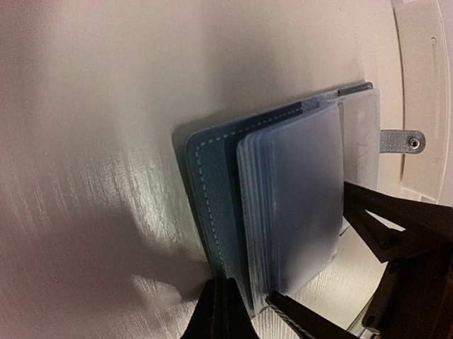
Q1. what correction lines the end effector up with the wallet? horizontal and vertical
(Unit: meters) Number only. Use signs: + is left and up.
A1. +0.002, +0.048

Q2. Aligning with the strap. Lateral correction? Vertical correction? (Unit: meters) Number only. Use signs: + is left and up.
A2. -0.138, +0.042

Q3. How far does the strap lie from the point of view of this shot? (Unit: meters) Number only.
A3. 0.145

Q4. In the approach direction, what's the distance between the fingertips and the wallet? (Unit: meters) Number only.
A4. 0.007

